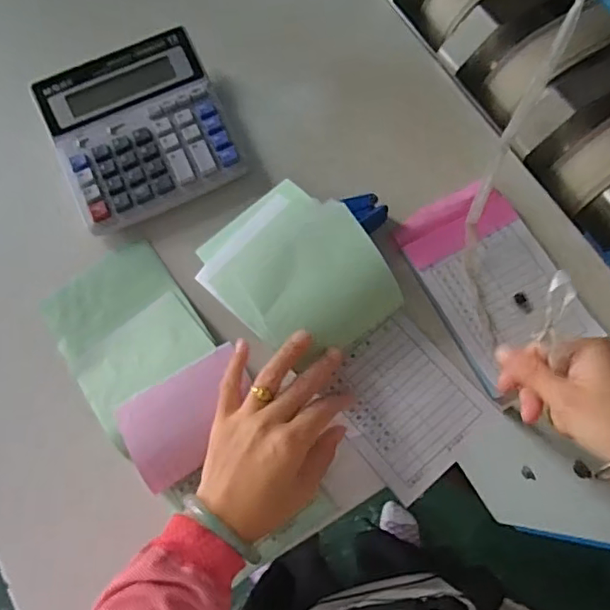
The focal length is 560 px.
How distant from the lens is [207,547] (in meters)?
0.353

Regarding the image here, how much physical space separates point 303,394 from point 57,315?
0.240 metres

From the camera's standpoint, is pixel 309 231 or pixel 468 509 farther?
pixel 468 509

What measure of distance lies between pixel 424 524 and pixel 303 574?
0.586 metres

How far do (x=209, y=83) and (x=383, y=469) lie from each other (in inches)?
15.23

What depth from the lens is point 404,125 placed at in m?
0.540

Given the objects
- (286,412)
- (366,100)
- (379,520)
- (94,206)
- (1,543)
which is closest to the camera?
(286,412)

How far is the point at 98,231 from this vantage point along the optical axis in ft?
1.637

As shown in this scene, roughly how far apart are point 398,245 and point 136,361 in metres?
0.246

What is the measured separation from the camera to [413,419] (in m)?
0.447

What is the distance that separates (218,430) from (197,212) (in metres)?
0.208

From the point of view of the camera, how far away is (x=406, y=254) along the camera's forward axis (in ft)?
1.610

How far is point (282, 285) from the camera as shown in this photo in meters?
0.446

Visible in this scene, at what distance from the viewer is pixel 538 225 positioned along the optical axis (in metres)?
0.498

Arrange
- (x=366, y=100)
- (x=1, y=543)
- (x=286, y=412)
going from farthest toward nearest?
(x=366, y=100) → (x=1, y=543) → (x=286, y=412)

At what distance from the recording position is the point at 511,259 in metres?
0.484

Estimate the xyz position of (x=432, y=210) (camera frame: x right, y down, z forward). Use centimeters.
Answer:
(11.5, -8.5, 50.1)

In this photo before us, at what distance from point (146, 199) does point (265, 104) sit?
0.505 ft

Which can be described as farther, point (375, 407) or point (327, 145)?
point (327, 145)

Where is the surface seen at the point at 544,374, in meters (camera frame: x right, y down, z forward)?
(0.157, 0.046, 0.365)

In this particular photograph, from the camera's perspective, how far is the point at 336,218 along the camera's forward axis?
0.457 meters

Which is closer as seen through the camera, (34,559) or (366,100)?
(34,559)

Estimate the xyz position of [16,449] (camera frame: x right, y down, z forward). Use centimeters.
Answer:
(-24.2, 12.1, 46.6)
